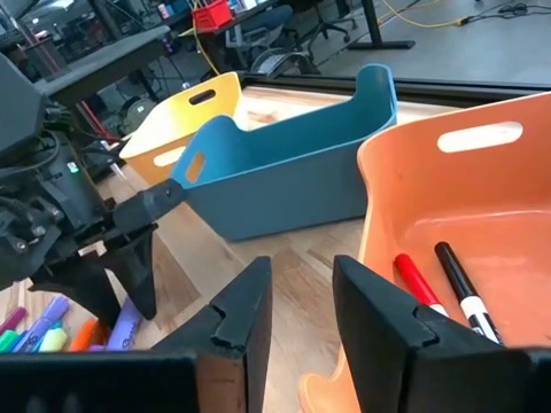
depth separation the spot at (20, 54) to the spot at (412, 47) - 8.8 ft
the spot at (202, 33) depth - 7.9 ft
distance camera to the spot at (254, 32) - 11.1 ft
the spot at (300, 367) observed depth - 0.8 ft
